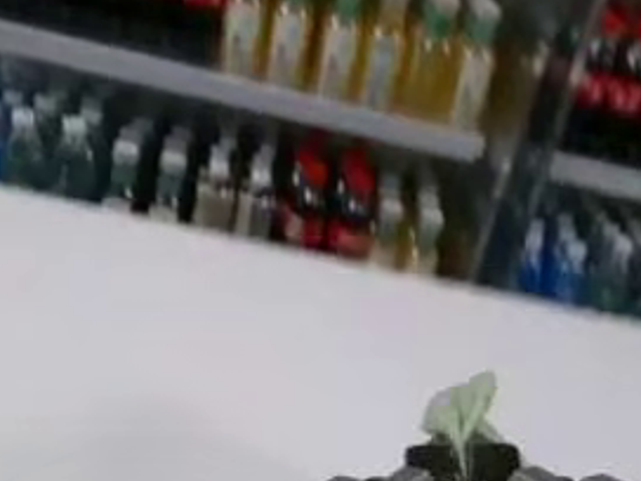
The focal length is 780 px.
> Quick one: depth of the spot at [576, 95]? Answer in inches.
Roughly 48.1 in from the viewpoint.
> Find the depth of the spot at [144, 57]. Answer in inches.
It's roughly 46.4 in from the lens.
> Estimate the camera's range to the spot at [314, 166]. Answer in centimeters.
Maybe 129.7 cm.
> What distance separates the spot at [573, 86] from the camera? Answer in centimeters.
Approximately 111.4 cm.
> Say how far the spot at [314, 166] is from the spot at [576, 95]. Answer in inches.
Around 17.5 in, point to point.
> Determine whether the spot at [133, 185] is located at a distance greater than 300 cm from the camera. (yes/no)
No.
